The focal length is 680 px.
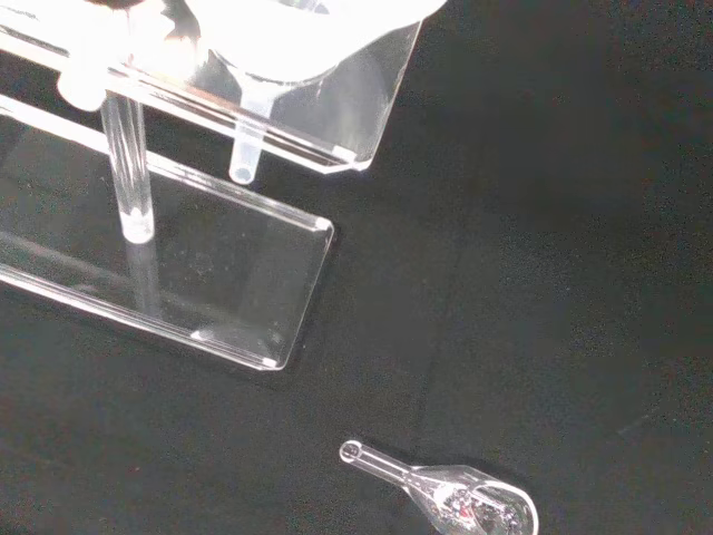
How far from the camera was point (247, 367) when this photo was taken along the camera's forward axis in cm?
36.0

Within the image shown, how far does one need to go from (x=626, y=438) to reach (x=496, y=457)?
0.08 m

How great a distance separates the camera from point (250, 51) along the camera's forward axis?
7.52 inches

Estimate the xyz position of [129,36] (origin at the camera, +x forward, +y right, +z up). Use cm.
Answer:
(19.9, -6.7, 6.7)

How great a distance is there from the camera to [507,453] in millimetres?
373

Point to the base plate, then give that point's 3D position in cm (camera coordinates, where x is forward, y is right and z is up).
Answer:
[211, 280], at (37.3, -8.1, -0.6)

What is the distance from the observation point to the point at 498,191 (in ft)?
1.46

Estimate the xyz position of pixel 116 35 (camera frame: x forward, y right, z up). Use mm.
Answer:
(198, -70, 67)

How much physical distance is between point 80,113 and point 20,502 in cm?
21.4

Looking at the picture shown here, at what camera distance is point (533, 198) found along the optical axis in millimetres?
447

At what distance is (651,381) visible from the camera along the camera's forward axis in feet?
1.35

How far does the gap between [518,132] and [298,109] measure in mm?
296

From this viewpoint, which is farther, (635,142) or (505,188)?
(635,142)

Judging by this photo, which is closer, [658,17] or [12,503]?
[12,503]

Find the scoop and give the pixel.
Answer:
(450, 502)

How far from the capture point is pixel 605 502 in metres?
0.38

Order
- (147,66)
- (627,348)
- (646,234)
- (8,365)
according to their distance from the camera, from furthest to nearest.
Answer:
(646,234) > (627,348) > (8,365) > (147,66)

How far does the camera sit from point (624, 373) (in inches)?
16.15

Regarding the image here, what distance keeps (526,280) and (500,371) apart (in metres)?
0.06
